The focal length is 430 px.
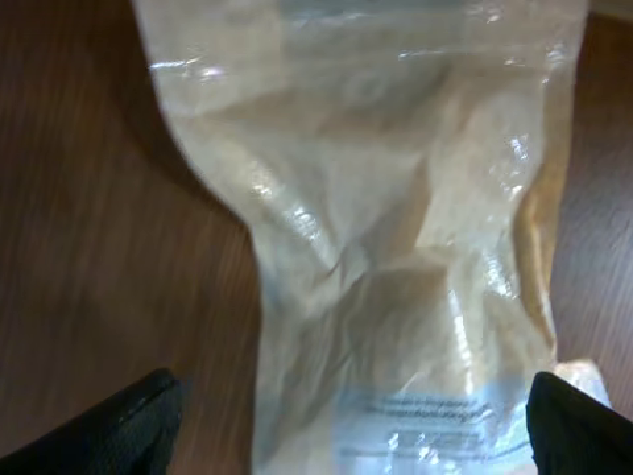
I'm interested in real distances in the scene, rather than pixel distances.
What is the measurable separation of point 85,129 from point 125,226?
0.05 meters

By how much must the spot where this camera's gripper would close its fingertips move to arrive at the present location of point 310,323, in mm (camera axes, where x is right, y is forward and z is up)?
(-10, 89, -2)

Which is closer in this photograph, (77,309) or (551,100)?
(551,100)

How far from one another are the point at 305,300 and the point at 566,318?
0.11m

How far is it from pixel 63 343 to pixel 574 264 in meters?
0.23

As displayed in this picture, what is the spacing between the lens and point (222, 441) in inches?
7.67

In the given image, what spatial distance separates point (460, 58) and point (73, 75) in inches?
6.68

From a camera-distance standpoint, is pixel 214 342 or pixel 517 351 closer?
pixel 517 351

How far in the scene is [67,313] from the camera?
204 millimetres

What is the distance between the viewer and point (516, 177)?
6.51 inches

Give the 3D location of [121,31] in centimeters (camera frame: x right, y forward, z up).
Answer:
(-8.6, 19.6, 9.2)

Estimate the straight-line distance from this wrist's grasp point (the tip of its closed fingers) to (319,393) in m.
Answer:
0.09

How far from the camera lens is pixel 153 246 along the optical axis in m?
0.20

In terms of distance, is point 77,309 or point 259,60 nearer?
point 259,60

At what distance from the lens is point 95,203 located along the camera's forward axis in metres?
0.20

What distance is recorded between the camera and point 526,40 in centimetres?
16.0

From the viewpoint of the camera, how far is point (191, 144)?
0.18 meters

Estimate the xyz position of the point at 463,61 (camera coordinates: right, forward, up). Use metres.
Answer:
(0.058, 0.163, 0.069)

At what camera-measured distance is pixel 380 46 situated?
0.17 meters

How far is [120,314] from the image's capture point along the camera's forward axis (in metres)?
0.20

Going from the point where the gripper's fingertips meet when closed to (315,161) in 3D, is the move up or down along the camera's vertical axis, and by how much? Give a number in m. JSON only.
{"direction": "up", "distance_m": 0.065}

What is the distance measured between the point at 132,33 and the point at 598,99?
0.20 m

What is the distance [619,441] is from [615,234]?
0.446ft

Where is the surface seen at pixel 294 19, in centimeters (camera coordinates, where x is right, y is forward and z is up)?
(-0.8, 16.6, 8.5)

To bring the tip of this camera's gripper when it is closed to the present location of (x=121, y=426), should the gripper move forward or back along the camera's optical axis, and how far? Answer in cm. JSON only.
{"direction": "back", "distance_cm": 1.9}
